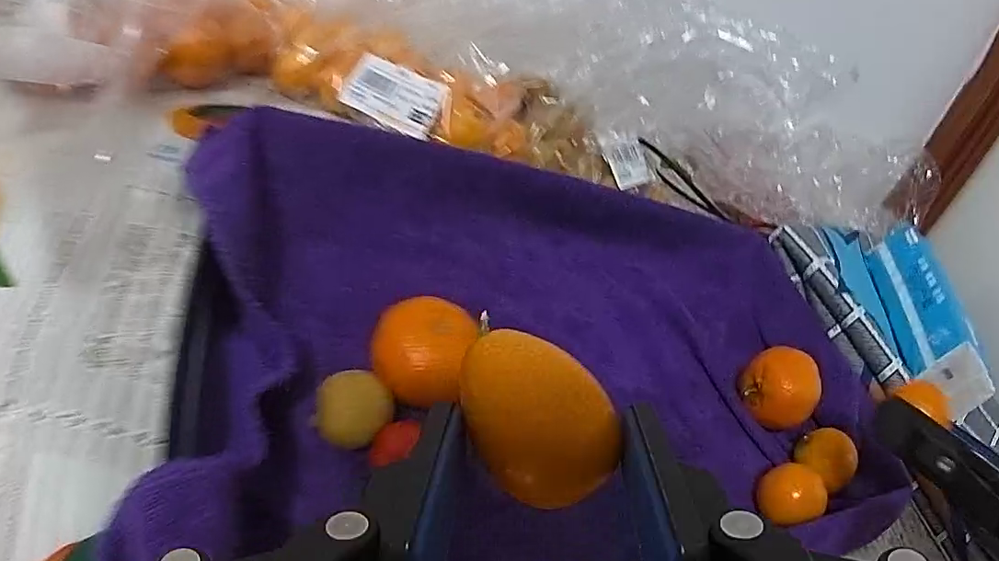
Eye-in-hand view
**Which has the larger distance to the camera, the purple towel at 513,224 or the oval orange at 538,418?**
The purple towel.

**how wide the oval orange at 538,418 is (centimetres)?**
4.1 cm.

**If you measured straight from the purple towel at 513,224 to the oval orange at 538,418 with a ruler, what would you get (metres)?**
0.192 m.

